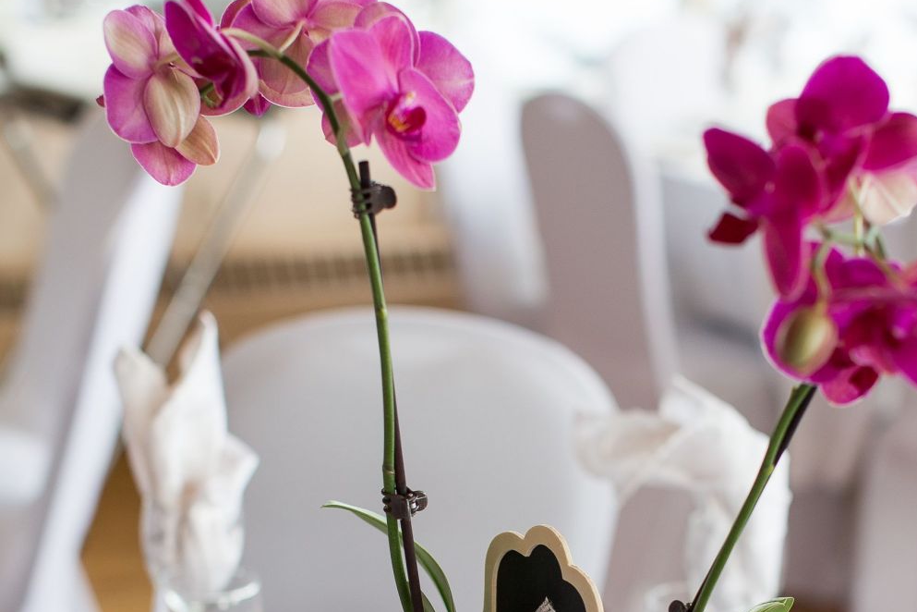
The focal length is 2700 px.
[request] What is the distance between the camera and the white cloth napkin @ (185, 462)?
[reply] The depth is 182.8 centimeters.
